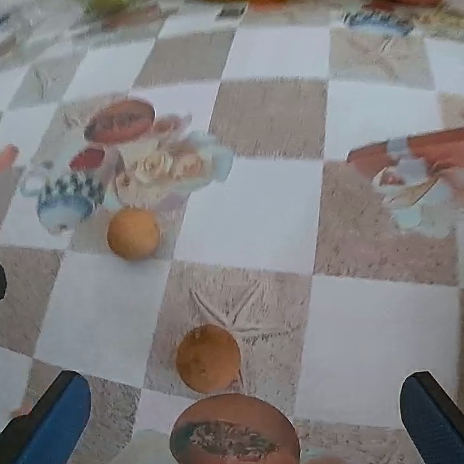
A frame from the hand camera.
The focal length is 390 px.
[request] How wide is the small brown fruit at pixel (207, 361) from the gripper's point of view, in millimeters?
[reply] 25mm
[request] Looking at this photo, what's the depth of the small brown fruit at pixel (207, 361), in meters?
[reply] 0.139m
